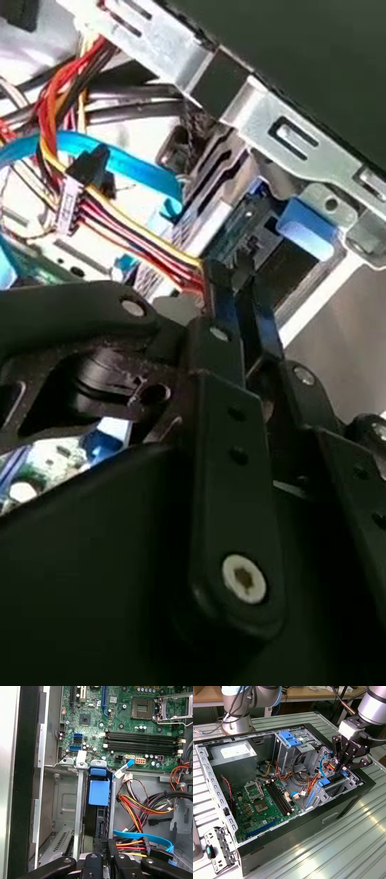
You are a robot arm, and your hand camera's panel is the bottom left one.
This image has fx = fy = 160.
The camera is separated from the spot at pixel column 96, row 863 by 100 mm.
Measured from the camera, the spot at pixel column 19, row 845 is 151 mm away.
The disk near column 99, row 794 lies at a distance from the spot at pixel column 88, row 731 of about 179 mm.
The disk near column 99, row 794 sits 169 mm from the camera.
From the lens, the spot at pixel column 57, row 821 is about 319 mm away.
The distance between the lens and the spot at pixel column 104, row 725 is 309 mm.
